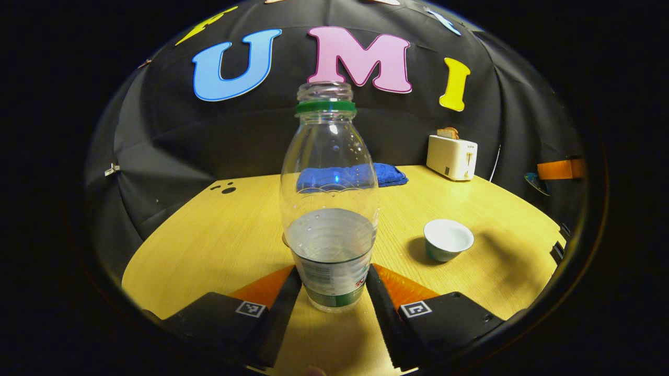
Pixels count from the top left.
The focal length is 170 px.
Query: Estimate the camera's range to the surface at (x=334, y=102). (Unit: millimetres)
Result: 72mm.
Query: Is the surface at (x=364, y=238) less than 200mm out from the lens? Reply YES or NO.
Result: YES.
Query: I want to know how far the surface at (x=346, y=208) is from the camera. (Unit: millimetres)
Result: 83mm.
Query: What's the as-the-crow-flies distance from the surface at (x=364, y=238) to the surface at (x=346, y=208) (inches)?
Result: 1.0in.
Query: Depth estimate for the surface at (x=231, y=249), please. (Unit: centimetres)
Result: 23.3cm.
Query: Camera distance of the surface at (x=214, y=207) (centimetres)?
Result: 37.5cm.
